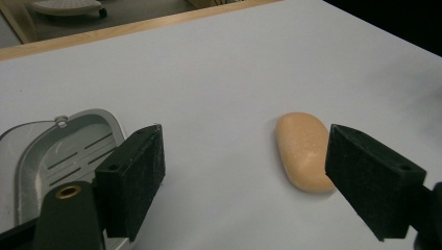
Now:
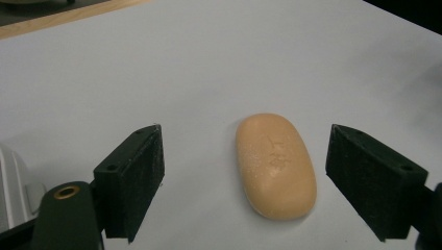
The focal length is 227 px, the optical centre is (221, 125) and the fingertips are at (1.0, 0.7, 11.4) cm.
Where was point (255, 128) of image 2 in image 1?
[293, 122]
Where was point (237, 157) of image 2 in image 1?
[278, 143]
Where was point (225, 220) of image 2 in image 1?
[268, 190]
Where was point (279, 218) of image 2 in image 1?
[313, 189]
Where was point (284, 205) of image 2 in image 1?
[317, 179]
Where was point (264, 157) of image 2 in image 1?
[301, 143]
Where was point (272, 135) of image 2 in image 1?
[306, 128]
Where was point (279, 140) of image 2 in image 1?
[312, 131]
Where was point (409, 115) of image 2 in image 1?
[418, 124]
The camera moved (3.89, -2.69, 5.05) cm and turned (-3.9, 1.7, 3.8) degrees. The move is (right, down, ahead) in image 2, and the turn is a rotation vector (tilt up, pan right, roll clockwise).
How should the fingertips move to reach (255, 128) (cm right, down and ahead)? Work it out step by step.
In image 1: (293, 122)
Lens distortion: small
Corrected for the turn = (293, 122) rotated by (3.9, -1.7, -3.8) degrees = (285, 102)
Shift in x = 285 - 255 = 30 px
Pixels from centre = 285 - 221 = 64 px
Depth = (focal length · move right - pixels from centre · move ahead) / shift = (227 · 3.89 - 64 · 5.05) / 30 = (883.03 - 323.2) / 30 = 559.83 / 30 = 18.7 cm
Right of the camera = (x - centre x) · depth / focal length = (255 - 221) · 18.7 / 227 = 2.8 cm
Down from the camera = (y - centre y) · depth / focal length = (128 - 125) · 18.7 / 227 = 0.2 cm
From the fingertips = (right, down, depth) - fingertips = (2.8, 0.2, 18.7) - (1.0, 0.7, 11.4) = (1.8, -0.5, 7.3) cm
Between the fingers? no
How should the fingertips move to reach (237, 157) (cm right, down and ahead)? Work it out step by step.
In image 1: (278, 143)
Lens distortion: small
Corrected for the turn = (278, 143) rotated by (3.9, -1.7, -3.8) degrees = (271, 124)
Shift in x = 271 - 237 = 34 px
Pixels from centre = 271 - 221 = 50 px
Depth = (focal length · move right - pixels from centre · move ahead) / shift = (227 · 3.89 - 50 · 5.05) / 34 = (883.03 - 252.5) / 34 = 630.53 / 34 = 18.5 cm
Right of the camera = (x - centre x) · depth / focal length = (237 - 221) · 18.5 / 227 = 1.3 cm
Down from the camera = (y - centre y) · depth / focal length = (157 - 125) · 18.5 / 227 = 2.6 cm
From the fingertips = (right, down, depth) - fingertips = (1.3, 2.6, 18.5) - (1.0, 0.7, 11.4) = (0.3, 1.9, 7.1) cm
Between the fingers? no
